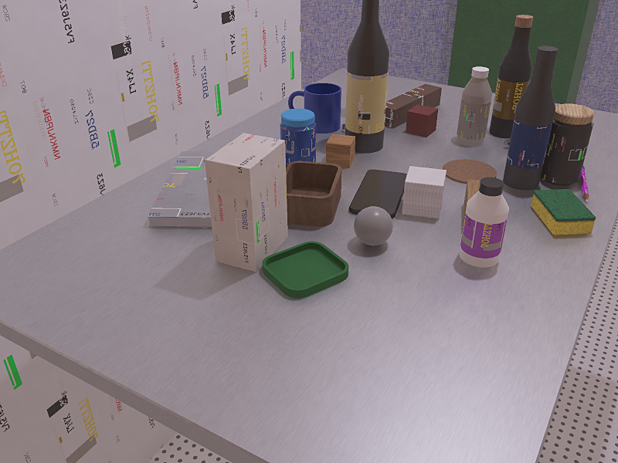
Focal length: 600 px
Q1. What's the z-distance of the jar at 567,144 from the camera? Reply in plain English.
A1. That's 986 mm.

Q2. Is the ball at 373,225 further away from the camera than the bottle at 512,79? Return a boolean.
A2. false

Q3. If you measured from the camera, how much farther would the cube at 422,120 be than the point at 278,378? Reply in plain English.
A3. Roughly 553 mm farther from the camera.

